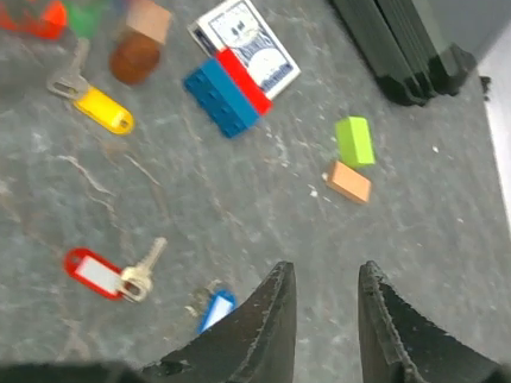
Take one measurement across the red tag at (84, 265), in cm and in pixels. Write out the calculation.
Actual span ≈ 4.1 cm
Opposite edges: (66, 254), (118, 287)
Span in the image = √((118 − 66)² + (287 − 254)²) = 62 px
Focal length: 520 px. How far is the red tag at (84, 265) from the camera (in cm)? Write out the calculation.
Depth = focal length × actual span ÷ span in the image = 520 × 4.1 ÷ 62 = 34.4 cm
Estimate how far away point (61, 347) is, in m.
0.336
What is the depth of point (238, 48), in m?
0.456
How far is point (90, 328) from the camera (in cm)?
35.1
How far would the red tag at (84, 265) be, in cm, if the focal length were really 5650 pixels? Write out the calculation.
Depth = focal length × actual span ÷ span in the image = 5650 × 4.1 ÷ 62 = 373.6 cm
